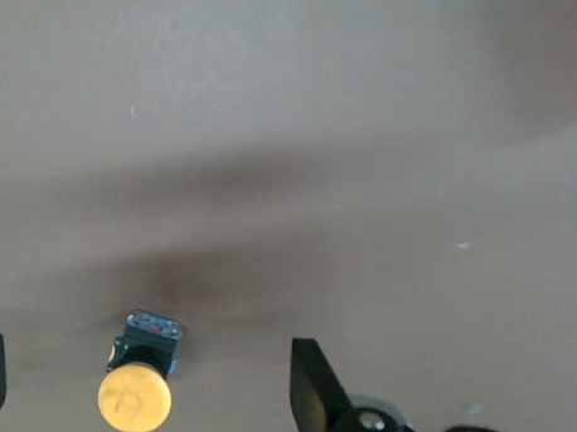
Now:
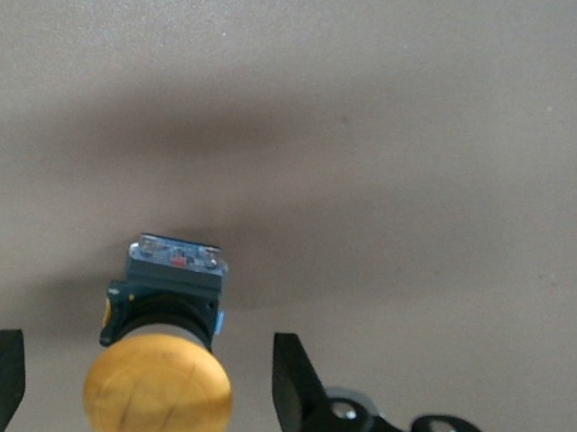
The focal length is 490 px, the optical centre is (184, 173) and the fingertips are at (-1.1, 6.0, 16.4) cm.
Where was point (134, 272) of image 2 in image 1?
[128, 333]
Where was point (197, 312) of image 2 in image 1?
[159, 359]
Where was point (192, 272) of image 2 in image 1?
[161, 336]
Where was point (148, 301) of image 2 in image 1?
[134, 350]
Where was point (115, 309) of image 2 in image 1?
[116, 352]
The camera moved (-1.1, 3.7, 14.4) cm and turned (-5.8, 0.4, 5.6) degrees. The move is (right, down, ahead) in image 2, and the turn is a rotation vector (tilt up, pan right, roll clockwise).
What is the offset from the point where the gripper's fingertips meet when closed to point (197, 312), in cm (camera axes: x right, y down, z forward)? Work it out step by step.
Match in image 1: (159, 359)
Lens distortion: small
Corrected for the turn = (159, 359) rotated by (5.8, -0.4, -5.6) degrees = (172, 306)
Parallax in x = 172 - 197 = -25 px
Pixels from centre = 172 - 184 = -12 px
Depth = (focal length × move right - pixels from centre × move ahead) / parallax = (490 × (-1.1) - (-12) × 14.4) / (-25) = (-539 - (-172.8)) / (-25) = -366.2 / (-25) = 14.6 cm
Right of the camera = (x - centre x) × depth / focal length = (197 - 184) × 14.6 / 490 = 0.4 cm
Down from the camera = (y - centre y) × depth / focal length = (312 - 173) × 14.6 / 490 = 4.1 cm
From the fingertips = (right, down, depth) - fingertips = (0.4, 4.1, 14.6) - (-1.1, 6.0, 16.4) = (1.5, -1.9, -1.8) cm
Between the fingers? no
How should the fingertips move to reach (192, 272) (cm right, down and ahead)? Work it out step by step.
Match in image 1: (161, 336)
Lens distortion: small
Corrected for the turn = (161, 336) rotated by (5.8, -0.4, -5.6) degrees = (171, 284)
Parallax in x = 171 - 192 = -21 px
Pixels from centre = 171 - 184 = -13 px
Depth = (focal length × move right - pixels from centre × move ahead) / parallax = (490 × (-1.1) - (-13) × 14.4) / (-21) = (-539 - (-187.2)) / (-21) = -351.8 / (-21) = 16.8 cm
Right of the camera = (x - centre x) × depth / focal length = (192 - 184) × 16.8 / 490 = 0.3 cm
Down from the camera = (y - centre y) × depth / focal length = (272 - 173) × 16.8 / 490 = 3.4 cm
From the fingertips = (right, down, depth) - fingertips = (0.3, 3.4, 16.8) - (-1.1, 6.0, 16.4) = (1.4, -2.6, 0.4) cm
Between the fingers? no
